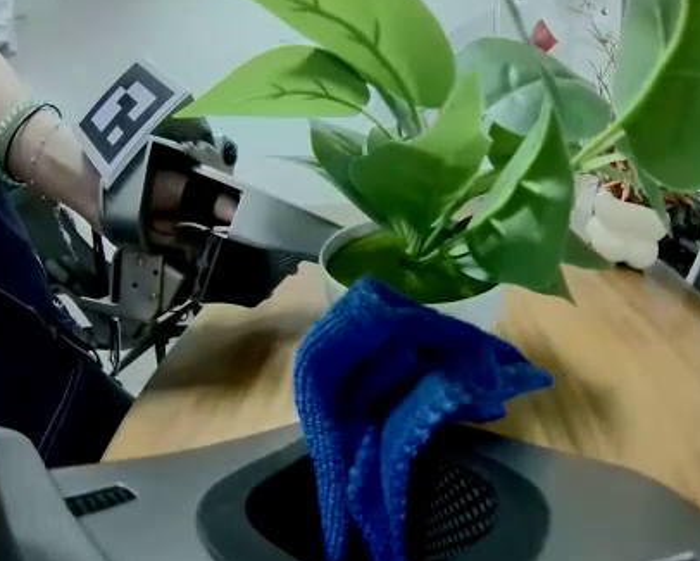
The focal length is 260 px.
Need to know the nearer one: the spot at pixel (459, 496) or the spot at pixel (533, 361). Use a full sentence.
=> Between the spot at pixel (459, 496) and the spot at pixel (533, 361), the one that comes first in depth is the spot at pixel (459, 496).
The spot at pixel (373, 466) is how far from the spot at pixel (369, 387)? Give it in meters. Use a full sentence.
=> The real-world distance between the spot at pixel (369, 387) and the spot at pixel (373, 466) is approximately 0.027 metres.
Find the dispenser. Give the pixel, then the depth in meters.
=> I don't see any dispenser in this image.
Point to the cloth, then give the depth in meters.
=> (381, 403), 0.084 metres
